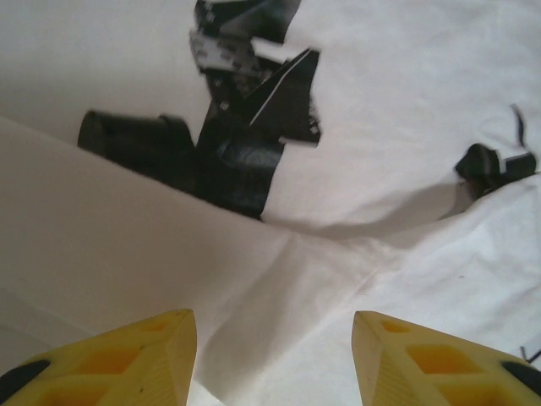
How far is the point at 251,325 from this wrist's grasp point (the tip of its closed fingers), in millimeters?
40

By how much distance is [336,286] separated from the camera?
0.485ft

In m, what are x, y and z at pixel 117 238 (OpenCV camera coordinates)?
(-0.054, 0.012, 0.118)

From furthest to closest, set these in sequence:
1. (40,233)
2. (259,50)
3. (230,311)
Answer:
1. (259,50)
2. (230,311)
3. (40,233)

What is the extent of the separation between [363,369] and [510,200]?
21.7cm

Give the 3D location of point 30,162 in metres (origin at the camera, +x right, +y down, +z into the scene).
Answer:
(-0.078, -0.014, 0.108)

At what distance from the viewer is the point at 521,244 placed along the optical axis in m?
0.238

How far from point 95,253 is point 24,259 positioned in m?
0.020

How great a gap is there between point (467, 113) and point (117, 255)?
22.9cm

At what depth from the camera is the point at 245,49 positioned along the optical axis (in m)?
0.149

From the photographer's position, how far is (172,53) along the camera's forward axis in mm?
133

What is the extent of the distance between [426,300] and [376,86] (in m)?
0.122

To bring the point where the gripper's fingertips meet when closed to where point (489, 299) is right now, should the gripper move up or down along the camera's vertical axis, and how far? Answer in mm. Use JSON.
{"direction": "down", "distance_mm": 26}

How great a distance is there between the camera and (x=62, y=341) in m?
0.107

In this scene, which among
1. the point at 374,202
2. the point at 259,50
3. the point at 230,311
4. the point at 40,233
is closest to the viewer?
the point at 40,233

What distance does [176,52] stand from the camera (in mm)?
134

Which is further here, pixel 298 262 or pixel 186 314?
pixel 298 262

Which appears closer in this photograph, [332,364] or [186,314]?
[186,314]

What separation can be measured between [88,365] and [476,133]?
0.252 metres

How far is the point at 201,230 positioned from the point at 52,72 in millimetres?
75

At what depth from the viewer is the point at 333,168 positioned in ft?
0.541

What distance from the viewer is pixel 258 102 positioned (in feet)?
0.489

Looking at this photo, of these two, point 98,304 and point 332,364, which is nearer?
point 98,304

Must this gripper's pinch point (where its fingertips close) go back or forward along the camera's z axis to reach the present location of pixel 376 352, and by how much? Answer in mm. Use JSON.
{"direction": "back", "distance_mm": 19}

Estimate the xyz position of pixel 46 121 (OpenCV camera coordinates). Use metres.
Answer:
(-0.075, -0.028, 0.111)

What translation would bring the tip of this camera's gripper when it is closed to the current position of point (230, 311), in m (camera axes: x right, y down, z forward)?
(-0.017, 0.008, 0.037)

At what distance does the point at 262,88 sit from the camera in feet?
0.495
